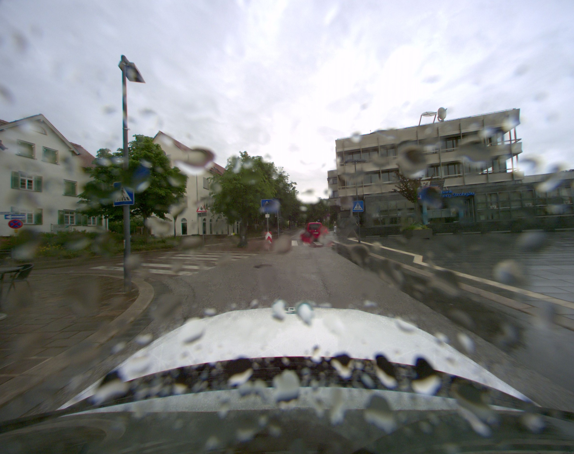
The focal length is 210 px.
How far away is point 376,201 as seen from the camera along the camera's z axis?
2699 centimetres

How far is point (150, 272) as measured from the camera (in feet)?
26.6

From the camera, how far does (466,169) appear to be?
33475 mm

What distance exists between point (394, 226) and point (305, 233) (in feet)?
29.9

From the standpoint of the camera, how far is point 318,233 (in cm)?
1993

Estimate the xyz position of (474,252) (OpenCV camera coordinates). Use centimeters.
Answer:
(793, 114, 928)

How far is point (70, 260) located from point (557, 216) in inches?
1491

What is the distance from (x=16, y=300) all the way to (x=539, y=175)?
94814mm

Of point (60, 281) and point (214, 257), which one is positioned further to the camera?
point (214, 257)

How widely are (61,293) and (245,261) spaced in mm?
5873

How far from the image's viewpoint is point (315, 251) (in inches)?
505

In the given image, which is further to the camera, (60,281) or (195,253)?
(195,253)

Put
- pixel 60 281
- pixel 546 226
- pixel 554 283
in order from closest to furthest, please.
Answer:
pixel 554 283 → pixel 60 281 → pixel 546 226

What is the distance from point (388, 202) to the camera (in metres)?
26.9

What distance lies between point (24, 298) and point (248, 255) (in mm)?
8071

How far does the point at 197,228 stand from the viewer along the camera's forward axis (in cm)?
3006

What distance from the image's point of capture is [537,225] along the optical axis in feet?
58.2

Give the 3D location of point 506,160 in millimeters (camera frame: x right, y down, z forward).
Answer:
(27633, -8215, 27555)

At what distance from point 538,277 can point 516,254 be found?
13.2ft

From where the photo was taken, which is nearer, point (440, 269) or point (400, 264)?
point (440, 269)

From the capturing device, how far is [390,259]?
9168mm

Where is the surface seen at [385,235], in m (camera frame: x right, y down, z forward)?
(8.93, 0.93, 20.34)

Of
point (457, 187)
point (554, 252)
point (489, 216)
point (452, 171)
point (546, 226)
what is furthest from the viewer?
point (452, 171)
